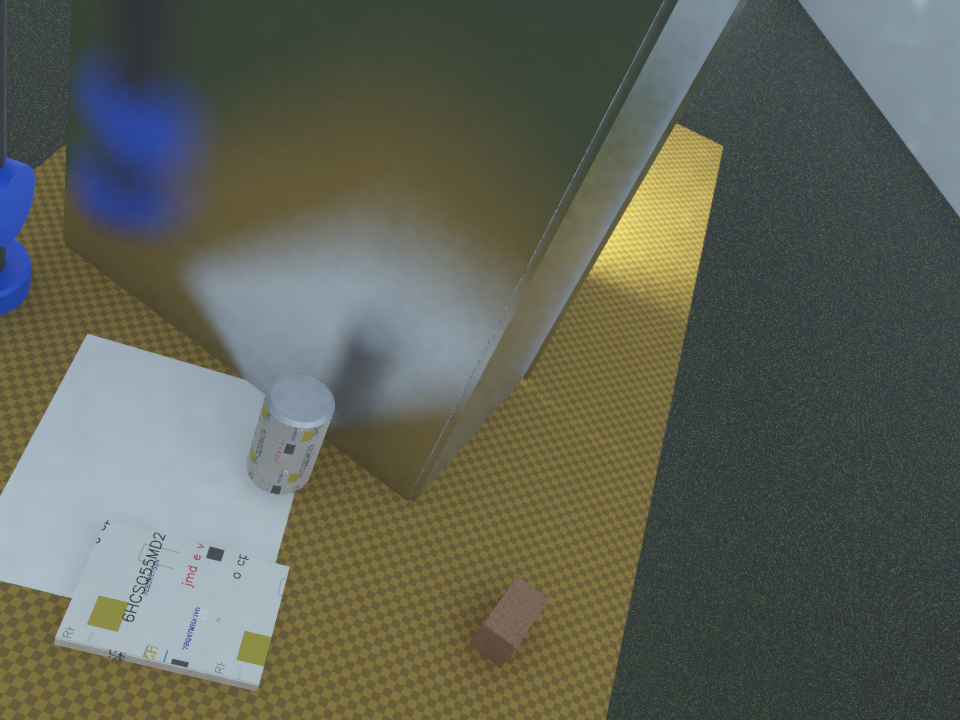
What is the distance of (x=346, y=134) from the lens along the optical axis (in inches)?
31.70

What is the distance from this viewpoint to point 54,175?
1.166 meters

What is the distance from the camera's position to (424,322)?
34.46 inches

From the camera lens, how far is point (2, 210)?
0.911m

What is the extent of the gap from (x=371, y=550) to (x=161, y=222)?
1.306 ft

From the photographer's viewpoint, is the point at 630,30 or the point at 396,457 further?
the point at 396,457

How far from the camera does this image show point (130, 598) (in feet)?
2.784

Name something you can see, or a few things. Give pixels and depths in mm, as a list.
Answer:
- can (289, 433): 903 mm

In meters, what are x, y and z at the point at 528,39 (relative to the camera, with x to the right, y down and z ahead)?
(0.034, -0.224, 0.676)

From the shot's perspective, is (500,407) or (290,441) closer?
(290,441)

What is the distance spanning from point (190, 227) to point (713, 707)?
4.692 ft

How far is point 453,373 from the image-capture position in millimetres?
891

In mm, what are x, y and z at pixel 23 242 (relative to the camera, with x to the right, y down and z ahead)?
(-512, -132, 1083)

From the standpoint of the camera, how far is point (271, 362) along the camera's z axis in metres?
1.022

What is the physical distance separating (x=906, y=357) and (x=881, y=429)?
0.380 meters

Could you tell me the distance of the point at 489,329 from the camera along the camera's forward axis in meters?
0.840

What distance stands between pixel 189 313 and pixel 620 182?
486 millimetres

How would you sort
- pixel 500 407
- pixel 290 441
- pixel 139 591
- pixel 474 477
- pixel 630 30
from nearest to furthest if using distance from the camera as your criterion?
pixel 630 30, pixel 139 591, pixel 290 441, pixel 474 477, pixel 500 407
